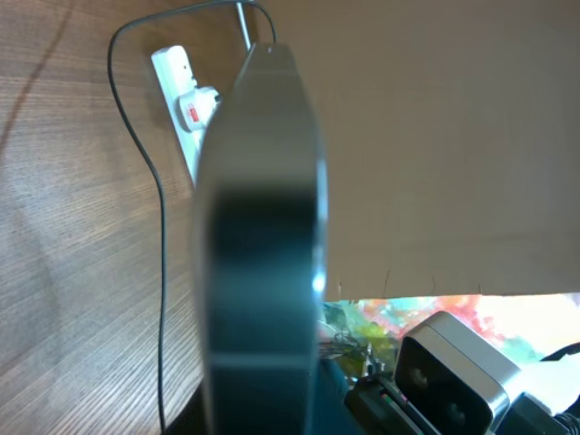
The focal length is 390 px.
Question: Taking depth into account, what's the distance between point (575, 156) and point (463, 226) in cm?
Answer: 25.2

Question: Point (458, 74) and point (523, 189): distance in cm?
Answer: 28.0

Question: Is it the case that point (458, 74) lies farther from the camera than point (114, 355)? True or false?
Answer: True

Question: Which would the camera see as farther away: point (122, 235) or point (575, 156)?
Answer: point (575, 156)

